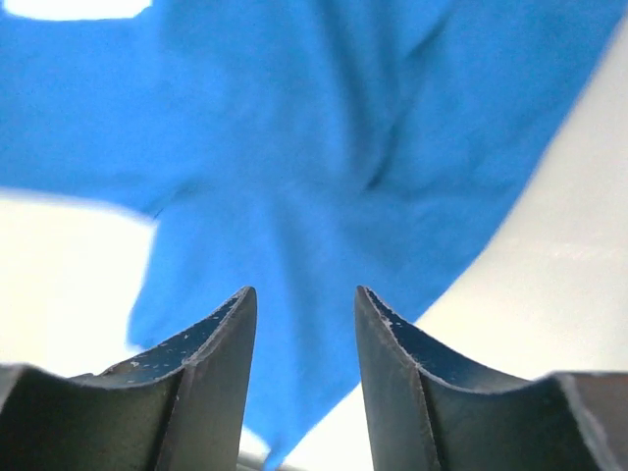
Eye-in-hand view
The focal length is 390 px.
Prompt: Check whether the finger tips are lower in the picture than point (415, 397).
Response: no

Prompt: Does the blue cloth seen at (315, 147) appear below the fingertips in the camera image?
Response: no

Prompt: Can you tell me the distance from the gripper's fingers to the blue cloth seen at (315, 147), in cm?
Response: 9.7

